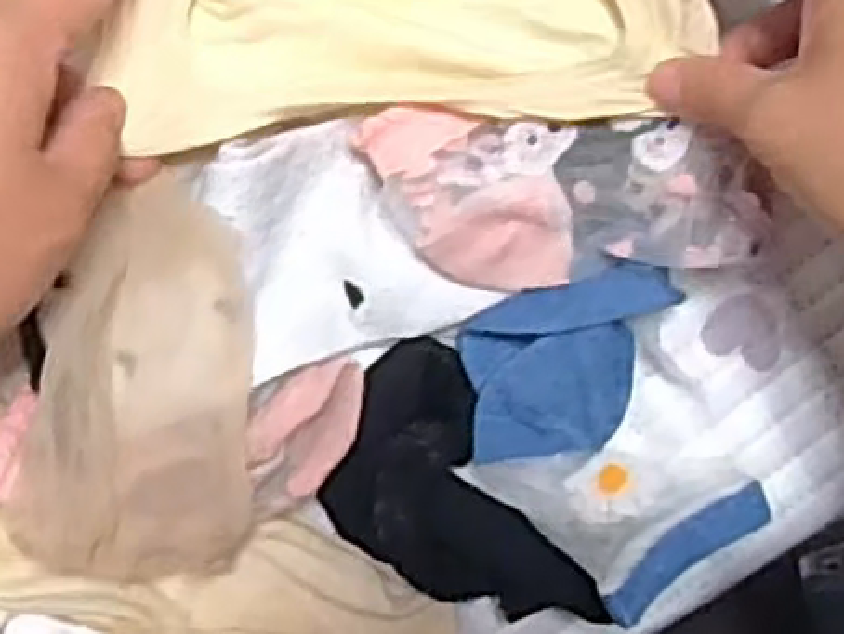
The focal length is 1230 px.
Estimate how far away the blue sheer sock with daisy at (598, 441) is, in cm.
37.1
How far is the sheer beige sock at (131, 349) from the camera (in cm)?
34.3
